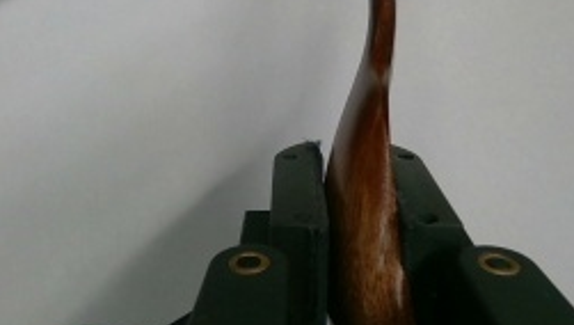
Can you tell how far the wooden spoon at [369, 257] is from the camera?
Answer:
7.8 cm
Give me the depth of point [351, 42].
Answer:
17.5 cm
For point [90, 115] and point [351, 300], how much farther from the camera is the first?
Answer:
7.0 cm
Between point [186, 268] and point [364, 255], what's closest to the camera?
Answer:
point [364, 255]
